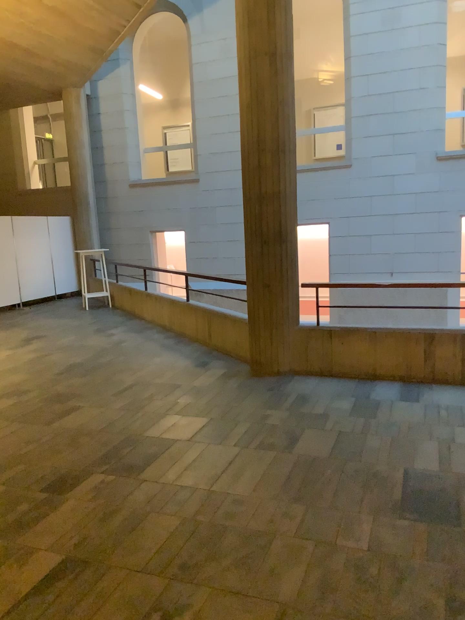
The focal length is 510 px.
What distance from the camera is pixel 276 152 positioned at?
4867mm

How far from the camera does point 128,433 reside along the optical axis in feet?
12.6

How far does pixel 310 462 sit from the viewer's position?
3.26 m

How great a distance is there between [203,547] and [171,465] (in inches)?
35.6

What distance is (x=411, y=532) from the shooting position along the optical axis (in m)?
2.49

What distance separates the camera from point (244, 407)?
14.2 ft

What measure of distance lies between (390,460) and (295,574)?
1.24 m

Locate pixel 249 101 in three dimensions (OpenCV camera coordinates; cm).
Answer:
(17, -196, 500)

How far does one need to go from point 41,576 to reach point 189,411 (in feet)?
6.65

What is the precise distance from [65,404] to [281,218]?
8.62 ft

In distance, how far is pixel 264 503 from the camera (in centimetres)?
281

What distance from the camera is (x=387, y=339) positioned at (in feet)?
16.4

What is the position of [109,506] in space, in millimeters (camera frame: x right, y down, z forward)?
(-681, 1128, 2857)

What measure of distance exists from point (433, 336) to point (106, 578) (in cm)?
366

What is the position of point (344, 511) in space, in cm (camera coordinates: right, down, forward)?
(59, 109, 270)

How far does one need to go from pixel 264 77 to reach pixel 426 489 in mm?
3823

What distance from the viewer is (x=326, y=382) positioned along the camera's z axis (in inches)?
192

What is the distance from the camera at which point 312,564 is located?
7.56 feet
